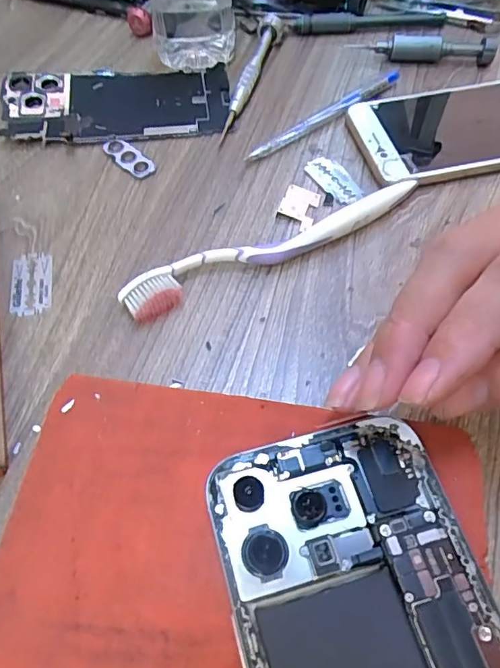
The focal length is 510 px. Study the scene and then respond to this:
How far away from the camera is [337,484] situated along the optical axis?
171 millimetres

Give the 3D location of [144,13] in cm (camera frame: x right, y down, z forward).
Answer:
(-8.0, -24.2, 39.0)

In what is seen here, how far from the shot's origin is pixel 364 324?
0.855ft

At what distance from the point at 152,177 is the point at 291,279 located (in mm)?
116

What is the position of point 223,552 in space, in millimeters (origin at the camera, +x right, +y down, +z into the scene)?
(-8, 69, 159)

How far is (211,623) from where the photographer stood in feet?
0.51

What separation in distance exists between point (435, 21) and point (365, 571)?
414 millimetres

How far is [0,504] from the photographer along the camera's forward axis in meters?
0.21

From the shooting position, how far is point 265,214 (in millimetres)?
303

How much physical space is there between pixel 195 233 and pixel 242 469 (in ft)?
0.54

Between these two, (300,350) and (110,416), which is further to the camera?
(300,350)

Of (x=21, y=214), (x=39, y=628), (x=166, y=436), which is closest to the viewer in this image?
(x=39, y=628)

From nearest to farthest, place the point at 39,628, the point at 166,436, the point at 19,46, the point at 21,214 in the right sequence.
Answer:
the point at 39,628 → the point at 166,436 → the point at 21,214 → the point at 19,46

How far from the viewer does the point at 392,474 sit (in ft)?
0.57

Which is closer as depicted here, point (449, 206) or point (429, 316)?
point (429, 316)

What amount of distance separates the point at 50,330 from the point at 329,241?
0.16 metres

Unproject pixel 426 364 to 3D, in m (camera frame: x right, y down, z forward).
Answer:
(0.053, 0.009, 0.151)

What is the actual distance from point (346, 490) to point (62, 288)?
7.34 inches

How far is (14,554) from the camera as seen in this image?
166mm

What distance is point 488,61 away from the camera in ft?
1.21

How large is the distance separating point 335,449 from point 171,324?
121 millimetres

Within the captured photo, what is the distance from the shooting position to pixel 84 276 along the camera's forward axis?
0.916ft
